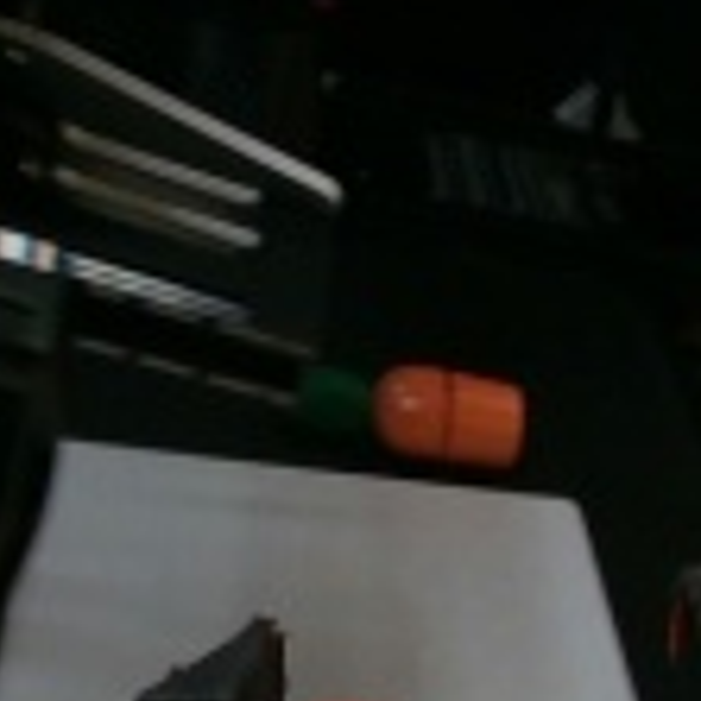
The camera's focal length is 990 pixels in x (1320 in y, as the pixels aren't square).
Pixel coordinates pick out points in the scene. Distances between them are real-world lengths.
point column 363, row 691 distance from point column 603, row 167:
457mm.
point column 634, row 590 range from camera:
438mm.
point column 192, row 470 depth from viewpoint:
440mm.
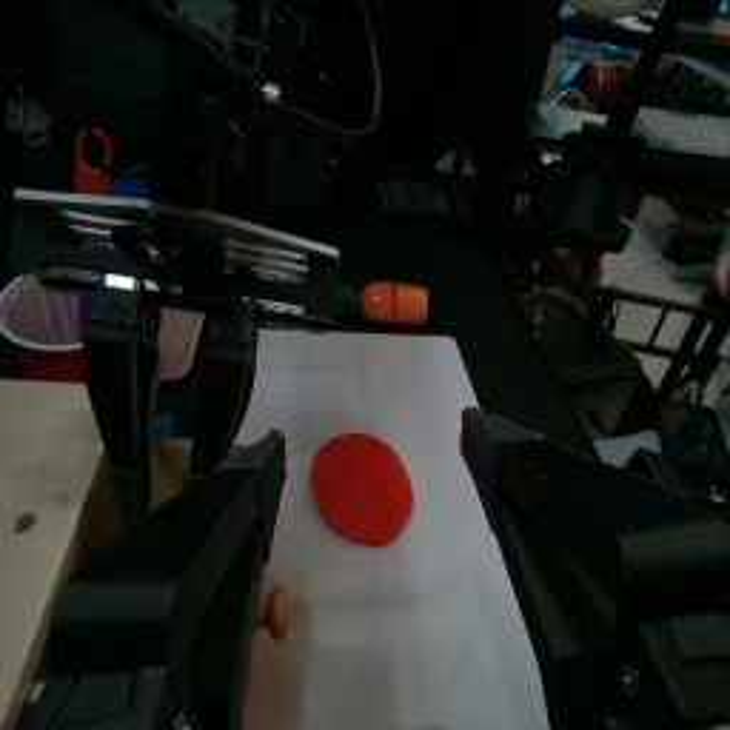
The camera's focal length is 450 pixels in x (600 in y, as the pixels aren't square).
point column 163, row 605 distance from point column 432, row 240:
574mm.
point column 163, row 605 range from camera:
70mm.
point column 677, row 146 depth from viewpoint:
751mm.
